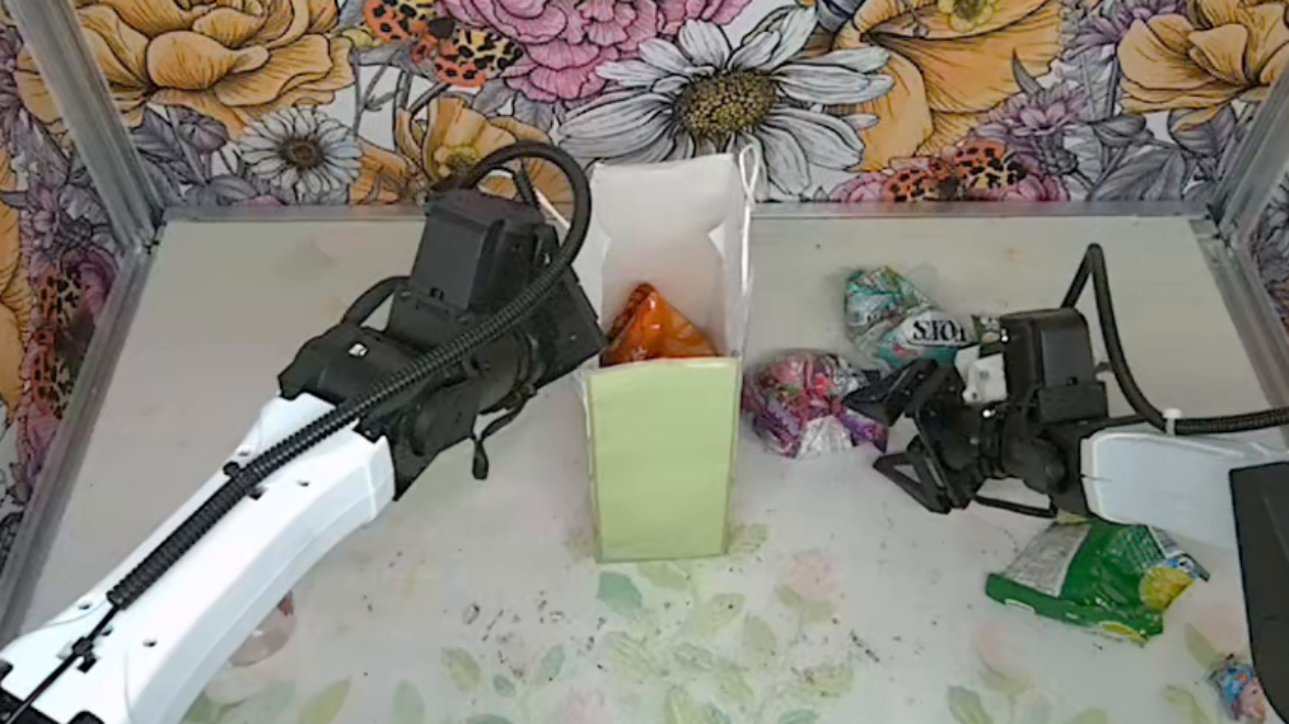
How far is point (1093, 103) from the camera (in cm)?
117.7
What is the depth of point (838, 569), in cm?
97.4
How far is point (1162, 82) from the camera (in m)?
1.160
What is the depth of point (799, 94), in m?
1.162
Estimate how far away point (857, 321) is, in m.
1.103
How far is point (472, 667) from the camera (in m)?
0.916
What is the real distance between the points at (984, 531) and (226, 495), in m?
0.695
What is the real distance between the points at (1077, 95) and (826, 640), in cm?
61.6
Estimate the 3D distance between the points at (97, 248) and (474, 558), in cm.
55.5
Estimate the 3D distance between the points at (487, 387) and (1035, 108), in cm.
74.9
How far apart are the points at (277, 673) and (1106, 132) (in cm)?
95.9
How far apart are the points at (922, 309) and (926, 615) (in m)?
0.279
